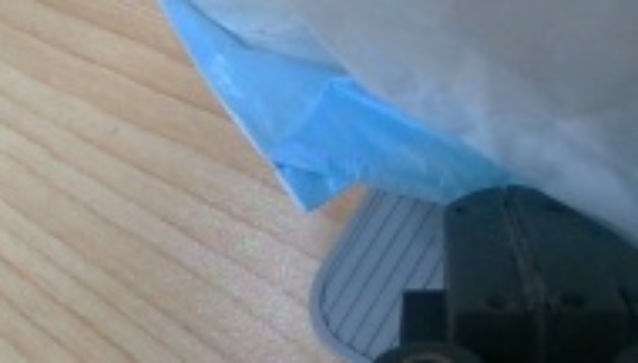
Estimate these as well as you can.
distance camera the grey pedal at x=381, y=290
Use centimeters. Round it. 12
Give me the range from the camera to pixel x=579, y=334. Use centimeters. Round it. 7
Does pixel x=230, y=132 or pixel x=559, y=247 sit farther from the camera? pixel x=230, y=132
How far is pixel x=367, y=320 from where the picture was taken (centimeters)? Round it. 12
